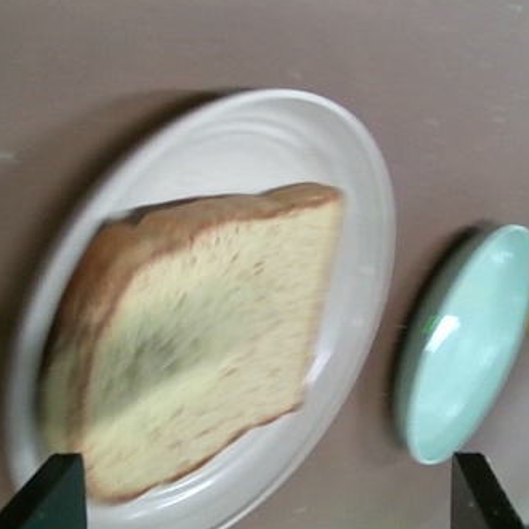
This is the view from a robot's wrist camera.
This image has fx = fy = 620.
The distance from the fingertips to the slice is 3.1 inches.
The left-right offset of the blue plate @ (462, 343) with respect to the end effector is 5.5 inches right.
Along the tool axis, the blue plate sits beyond the tool tip by 14.4 inches.
